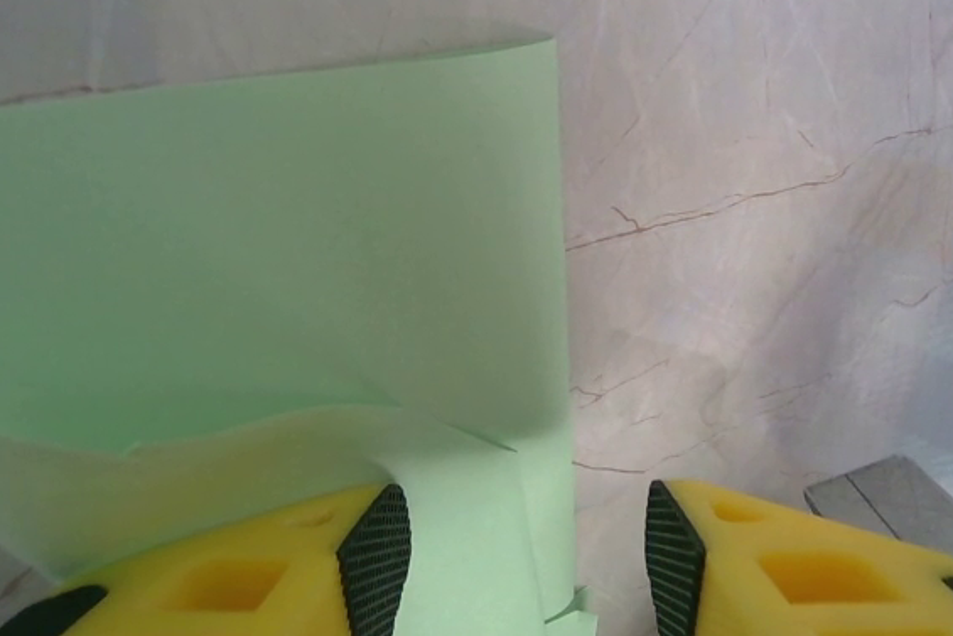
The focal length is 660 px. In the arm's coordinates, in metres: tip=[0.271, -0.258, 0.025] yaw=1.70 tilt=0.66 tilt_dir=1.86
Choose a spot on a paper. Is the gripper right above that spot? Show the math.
Paper: at (270, 262)
Going straight down, the gripper lands at: (476, 476)
Offset right in the picture ≈ -0.026 m
Offset up in the picture ≈ 0.041 m
Picture right, in the arm's axes = (cos(yaw), sin(yaw)) = (cos(1.70), sin(1.70)) = (-0.129, 0.992)
Picture up, in the arm's axes = (-sin(yaw), cos(yaw)) = (-0.992, -0.129)
Move = offset right × picture right + offset up × picture up = -0.026 × (-0.129, 0.992) + 0.041 × (-0.992, -0.129) = (-0.037, -0.031) m
Goal = tip + move = (0.271, -0.258) + (-0.037, -0.031) = (0.234, -0.289) m
Distance to move = √((-0.037)² + (-0.031)²) = 0.048 m
Lined up (within 0.02 m)? 0.048 ≥ 0.02, so no
